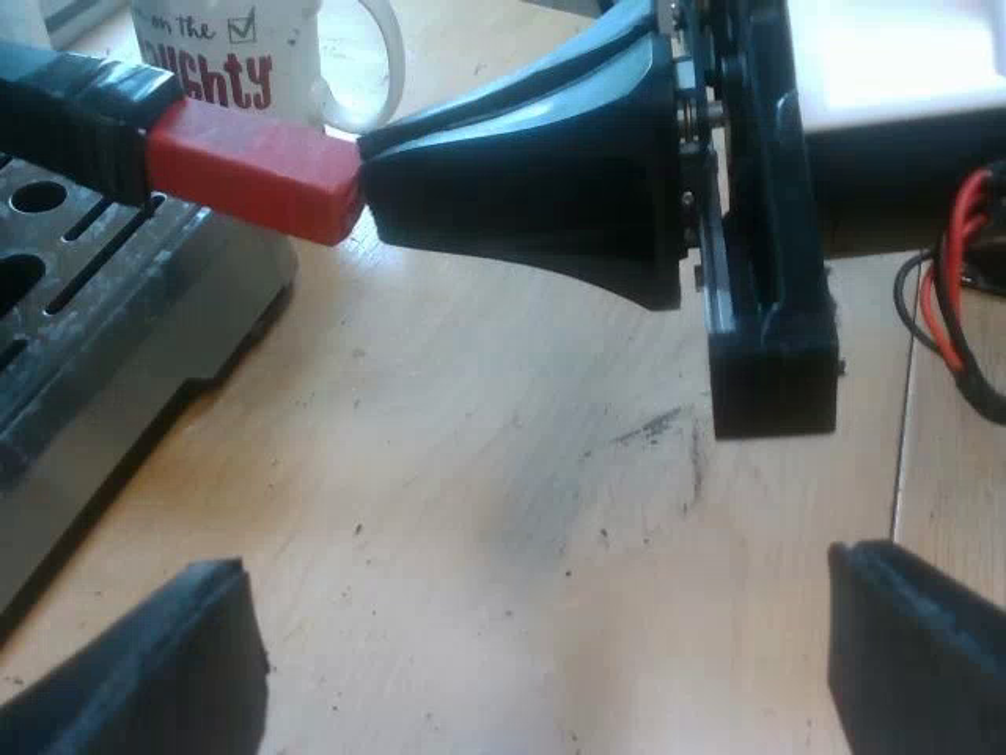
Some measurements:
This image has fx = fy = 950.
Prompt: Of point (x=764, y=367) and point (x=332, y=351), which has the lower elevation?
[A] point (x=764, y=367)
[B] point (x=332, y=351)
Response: B

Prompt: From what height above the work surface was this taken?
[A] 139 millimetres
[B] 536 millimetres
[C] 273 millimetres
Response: C

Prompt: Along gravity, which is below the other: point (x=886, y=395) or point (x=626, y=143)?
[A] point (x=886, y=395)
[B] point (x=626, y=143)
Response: A

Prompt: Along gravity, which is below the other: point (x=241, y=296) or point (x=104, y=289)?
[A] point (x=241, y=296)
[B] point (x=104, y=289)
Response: A

